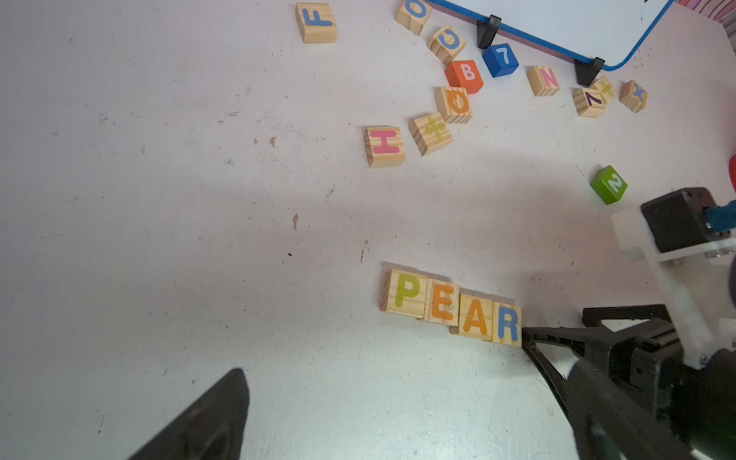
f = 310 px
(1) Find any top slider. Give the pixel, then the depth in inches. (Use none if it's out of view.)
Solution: none
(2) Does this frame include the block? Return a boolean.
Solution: True
